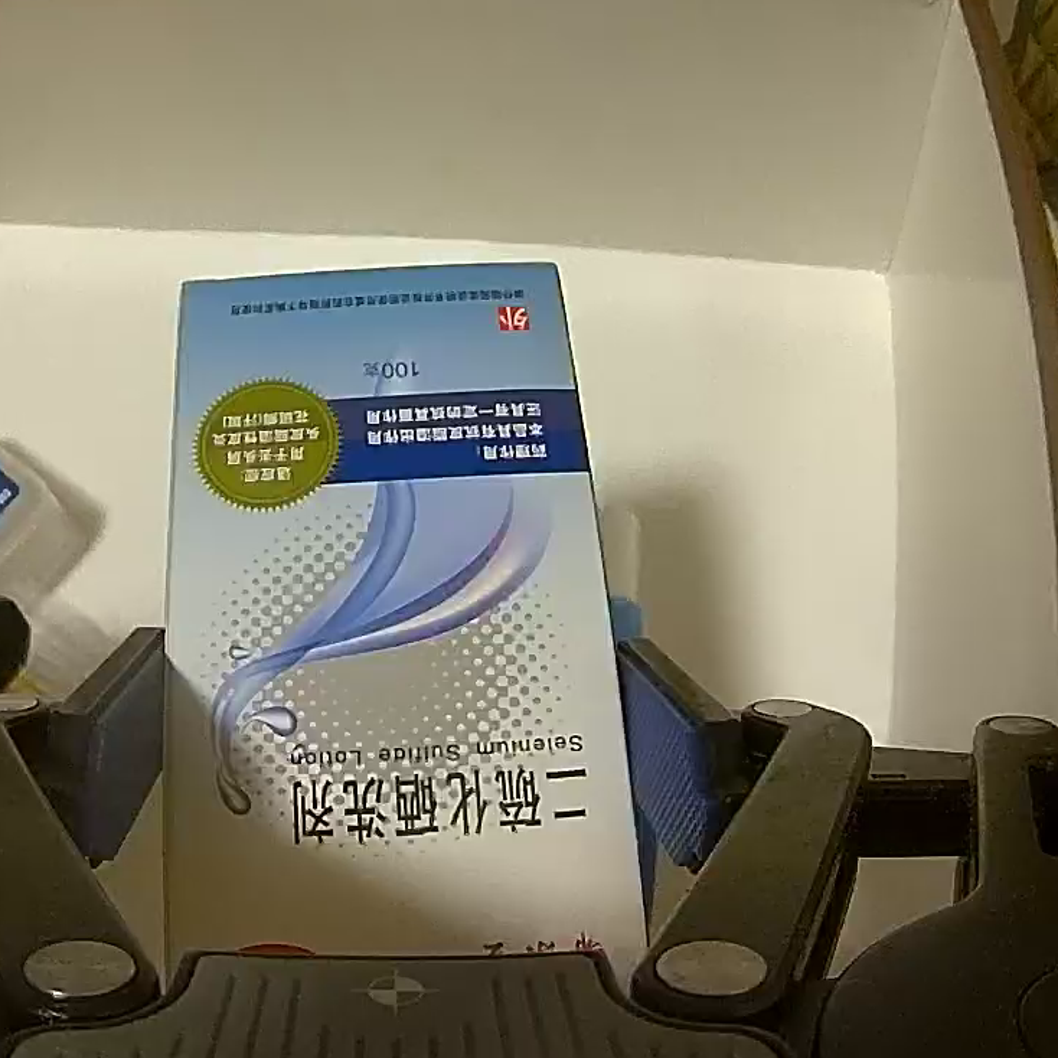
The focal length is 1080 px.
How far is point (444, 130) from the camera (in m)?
0.29
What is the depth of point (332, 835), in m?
0.12
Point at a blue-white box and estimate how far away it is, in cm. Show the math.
Position in the image: (392, 725)
Opposite edges: (167, 616), (607, 616)
Size in pixels = 607 - 167 = 440 px
Real size ≈ 5.6 cm
Depth = focal length × real size / size in pixels = 1080 × 5.6 / 440 = 13.7 cm
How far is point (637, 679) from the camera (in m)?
0.12
